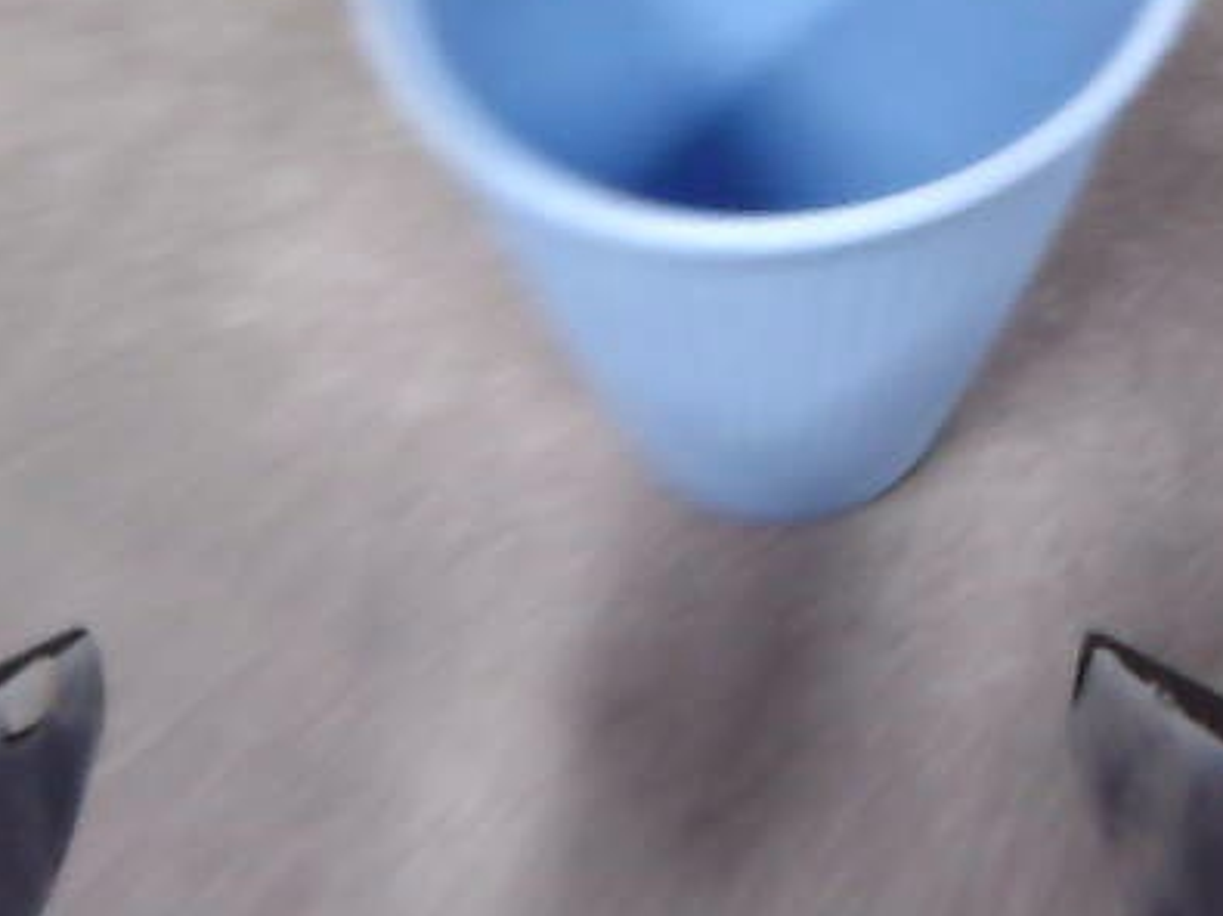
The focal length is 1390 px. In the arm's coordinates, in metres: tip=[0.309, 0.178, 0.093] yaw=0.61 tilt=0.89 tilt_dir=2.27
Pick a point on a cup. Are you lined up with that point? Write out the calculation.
Cup: pixel (787, 125)
Where the gripper would land if it went straight down: (647, 845)
Offset right in the image ~ 0.026 m
Offset up in the image ~ 0.098 m
Image right, in the arm's axes = (cos(yaw), sin(yaw)) = (cos(0.61), sin(0.61)) = (0.820, 0.573)
Image up, in the arm's axes = (-sin(yaw), cos(yaw)) = (-0.573, 0.820)
Move = offset right * image right + offset up * image up = 0.026 * (0.820, 0.573) + 0.098 * (-0.573, 0.820) = (-0.035, 0.095) m
New position = tip + move = (0.309, 0.178) + (-0.035, 0.095) = (0.274, 0.273) m
Length of the move = sqrt((-0.035)**2 + 0.095**2) = 0.101 m
Lined up (within 0.02 m)? 0.101 >= 0.02, so no
